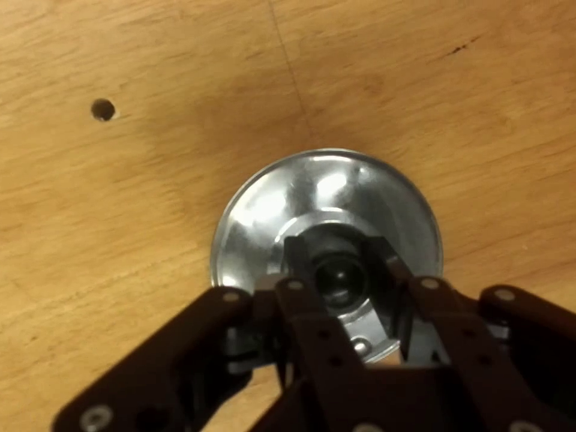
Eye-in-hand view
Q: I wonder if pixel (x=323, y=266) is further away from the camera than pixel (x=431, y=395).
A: Yep
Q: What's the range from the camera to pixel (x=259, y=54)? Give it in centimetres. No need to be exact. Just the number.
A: 18
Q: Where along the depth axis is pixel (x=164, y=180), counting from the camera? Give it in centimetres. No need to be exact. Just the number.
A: 18
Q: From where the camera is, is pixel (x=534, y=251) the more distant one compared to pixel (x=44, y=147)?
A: Yep
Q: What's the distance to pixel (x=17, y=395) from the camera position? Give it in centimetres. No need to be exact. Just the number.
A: 19
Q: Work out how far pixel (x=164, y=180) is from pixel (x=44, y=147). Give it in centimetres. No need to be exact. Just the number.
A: 5
